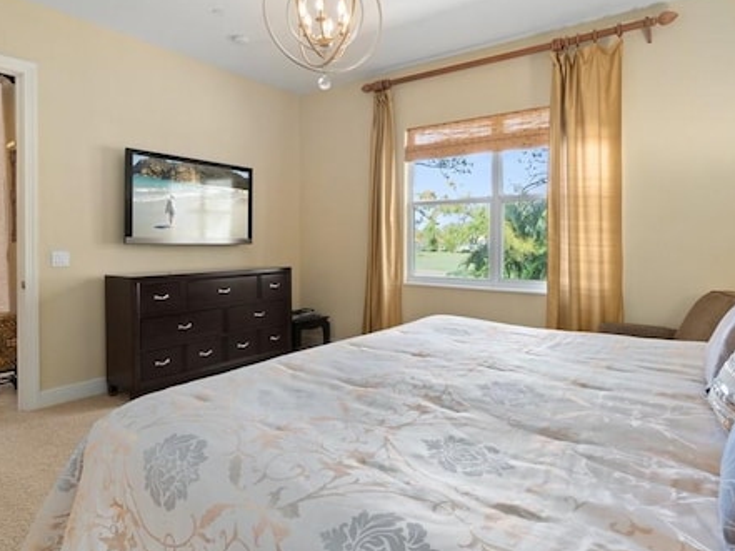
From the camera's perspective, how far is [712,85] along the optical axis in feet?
9.99

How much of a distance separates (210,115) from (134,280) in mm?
1818

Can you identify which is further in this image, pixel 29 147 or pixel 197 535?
pixel 29 147

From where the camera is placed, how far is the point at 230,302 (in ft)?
13.2

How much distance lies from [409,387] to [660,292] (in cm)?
260

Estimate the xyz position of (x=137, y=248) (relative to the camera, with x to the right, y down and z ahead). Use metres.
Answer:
(-1.91, -0.23, 3.89)

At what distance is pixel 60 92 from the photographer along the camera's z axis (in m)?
3.34

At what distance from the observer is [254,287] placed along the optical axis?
4204 mm

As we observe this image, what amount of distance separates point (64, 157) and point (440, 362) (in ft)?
10.5

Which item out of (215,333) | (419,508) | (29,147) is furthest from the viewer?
(215,333)

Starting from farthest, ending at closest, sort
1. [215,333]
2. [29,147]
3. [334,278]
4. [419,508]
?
[334,278]
[215,333]
[29,147]
[419,508]

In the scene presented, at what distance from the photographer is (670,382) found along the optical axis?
1.57m

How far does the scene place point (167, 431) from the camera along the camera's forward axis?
1158mm

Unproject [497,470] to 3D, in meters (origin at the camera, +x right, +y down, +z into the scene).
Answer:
(0.27, 0.40, 0.99)

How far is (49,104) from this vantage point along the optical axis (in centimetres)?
329

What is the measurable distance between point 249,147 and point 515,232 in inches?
107

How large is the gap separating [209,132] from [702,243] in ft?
13.3

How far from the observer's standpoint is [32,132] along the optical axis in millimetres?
3222

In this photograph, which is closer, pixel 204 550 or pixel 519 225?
pixel 204 550

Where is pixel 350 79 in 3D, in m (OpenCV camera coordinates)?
(-0.17, -1.99, 4.65)

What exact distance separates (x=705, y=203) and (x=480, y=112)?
177 cm

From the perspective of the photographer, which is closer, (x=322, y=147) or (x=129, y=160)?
(x=129, y=160)

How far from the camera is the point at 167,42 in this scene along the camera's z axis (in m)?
3.82
